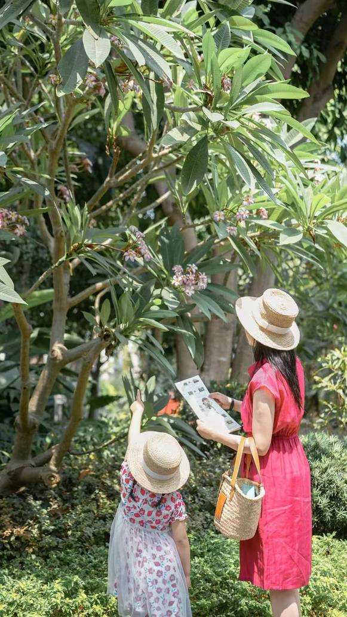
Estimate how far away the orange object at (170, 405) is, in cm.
590.2
